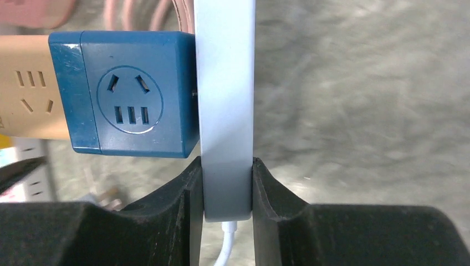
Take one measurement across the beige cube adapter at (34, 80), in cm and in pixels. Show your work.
Actual size ≈ 5.5 cm
Edge pixels: (34, 35), (34, 137)
Apparent size = 137 - 35 = 102 px
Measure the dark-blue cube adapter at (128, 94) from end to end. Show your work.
Actual size ≈ 6.3 cm
Edge pixels: (60, 94), (194, 94)
Apparent size = 194 - 60 = 134 px
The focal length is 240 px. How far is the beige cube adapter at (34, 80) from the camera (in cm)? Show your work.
Depth = focal length · actual size / apparent size = 240 · 5.5 / 102 = 12.9 cm
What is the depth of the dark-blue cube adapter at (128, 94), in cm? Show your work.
Depth = focal length · actual size / apparent size = 240 · 6.3 / 134 = 11.3 cm
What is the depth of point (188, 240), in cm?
8.5
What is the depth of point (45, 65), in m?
0.121
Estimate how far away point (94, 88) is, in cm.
10.9
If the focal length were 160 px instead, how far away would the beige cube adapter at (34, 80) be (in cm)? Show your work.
Depth = focal length · actual size / apparent size = 160 · 5.5 / 102 = 8.6 cm
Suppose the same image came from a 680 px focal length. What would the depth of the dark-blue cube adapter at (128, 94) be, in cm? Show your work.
Depth = focal length · actual size / apparent size = 680 · 6.3 / 134 = 32.0 cm
